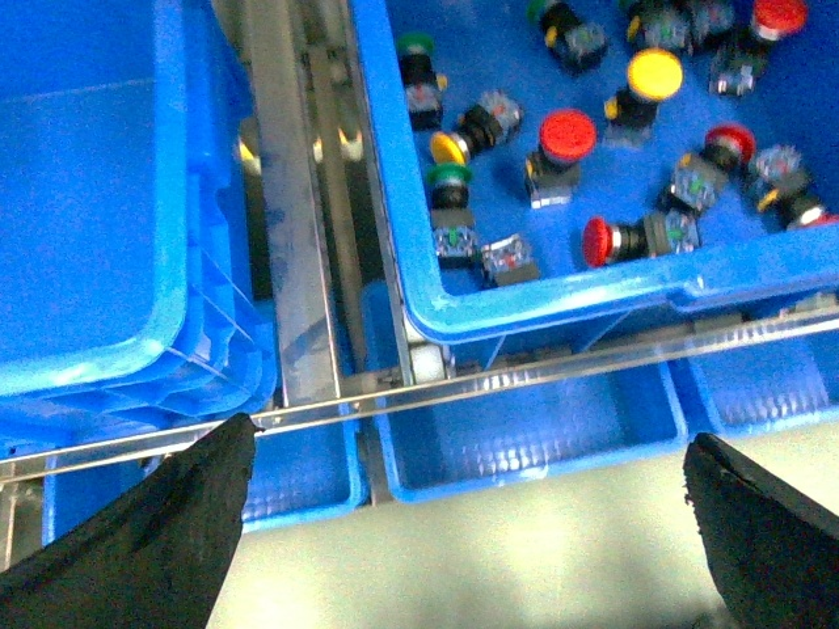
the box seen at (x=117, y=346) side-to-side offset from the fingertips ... Left 12.6 centimetres
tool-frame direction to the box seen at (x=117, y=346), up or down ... Down
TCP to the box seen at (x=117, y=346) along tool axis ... 9.4 centimetres
